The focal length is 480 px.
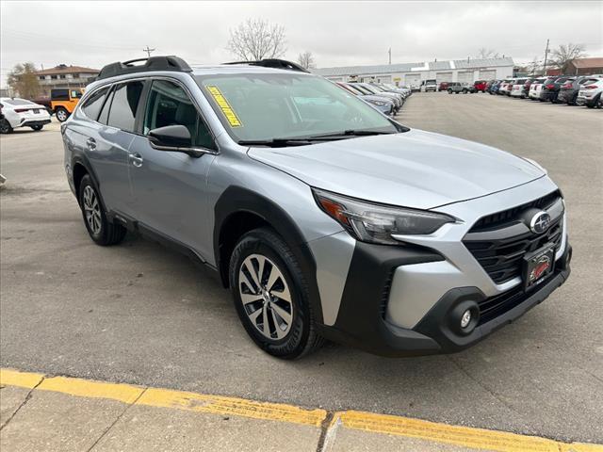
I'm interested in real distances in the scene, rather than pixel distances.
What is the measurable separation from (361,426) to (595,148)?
34.4ft

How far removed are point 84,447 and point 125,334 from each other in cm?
111

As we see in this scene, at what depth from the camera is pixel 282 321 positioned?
2.84 m

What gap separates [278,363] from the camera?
9.61 feet

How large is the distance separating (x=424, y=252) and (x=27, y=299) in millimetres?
3433

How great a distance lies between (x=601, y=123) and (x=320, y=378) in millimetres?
16613

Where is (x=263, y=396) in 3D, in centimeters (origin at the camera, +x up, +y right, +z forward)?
(-95, -21, 264)

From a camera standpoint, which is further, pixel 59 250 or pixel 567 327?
pixel 59 250

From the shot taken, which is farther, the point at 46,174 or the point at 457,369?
the point at 46,174

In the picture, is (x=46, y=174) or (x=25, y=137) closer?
(x=46, y=174)

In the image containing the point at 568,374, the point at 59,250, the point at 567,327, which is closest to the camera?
the point at 568,374

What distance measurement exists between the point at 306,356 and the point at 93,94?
153 inches

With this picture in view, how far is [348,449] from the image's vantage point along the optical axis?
2.22 metres

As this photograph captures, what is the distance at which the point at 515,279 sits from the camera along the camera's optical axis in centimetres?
245

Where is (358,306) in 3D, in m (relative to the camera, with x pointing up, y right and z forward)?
(-0.39, 0.27, 2.29)

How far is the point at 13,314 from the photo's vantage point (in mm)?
3754

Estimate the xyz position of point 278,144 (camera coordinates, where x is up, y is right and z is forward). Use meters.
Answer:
(0.51, -0.14, 2.97)

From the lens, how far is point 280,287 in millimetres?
2723

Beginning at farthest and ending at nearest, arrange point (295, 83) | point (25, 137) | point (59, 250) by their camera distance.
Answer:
1. point (25, 137)
2. point (59, 250)
3. point (295, 83)

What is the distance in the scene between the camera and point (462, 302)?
7.28 ft

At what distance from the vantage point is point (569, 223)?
5273mm

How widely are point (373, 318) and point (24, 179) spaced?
9.58 meters

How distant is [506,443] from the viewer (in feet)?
7.29
